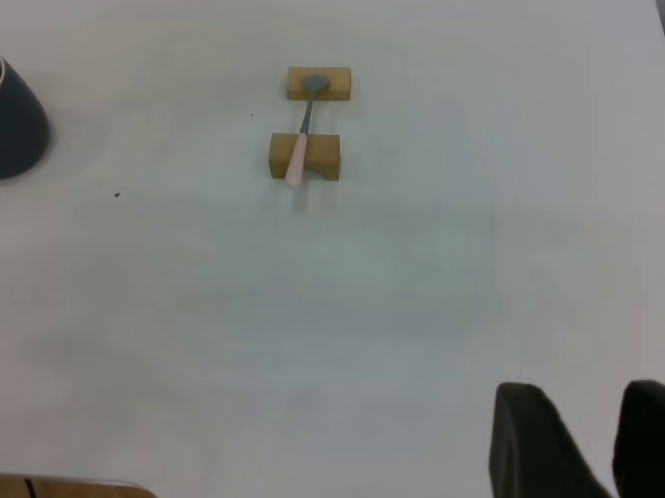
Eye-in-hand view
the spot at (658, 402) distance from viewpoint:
11.4 cm
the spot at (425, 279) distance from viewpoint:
53.7 cm
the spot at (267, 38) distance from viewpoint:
69.3 cm
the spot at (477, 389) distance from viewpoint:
48.8 cm
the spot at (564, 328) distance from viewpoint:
51.3 cm
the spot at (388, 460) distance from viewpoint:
46.2 cm
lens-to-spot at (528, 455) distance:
9.5 cm
